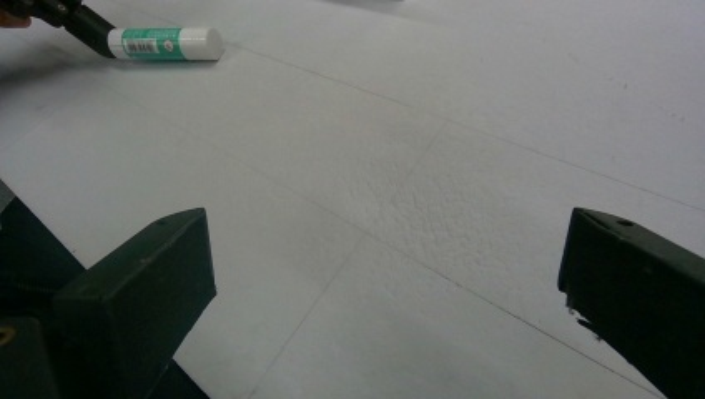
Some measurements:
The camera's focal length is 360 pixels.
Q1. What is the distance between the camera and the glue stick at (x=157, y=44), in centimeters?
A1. approximately 30.0 centimeters

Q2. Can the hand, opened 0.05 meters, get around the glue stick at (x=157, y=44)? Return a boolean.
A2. true

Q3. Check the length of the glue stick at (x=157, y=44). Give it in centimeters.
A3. approximately 9.7 centimeters

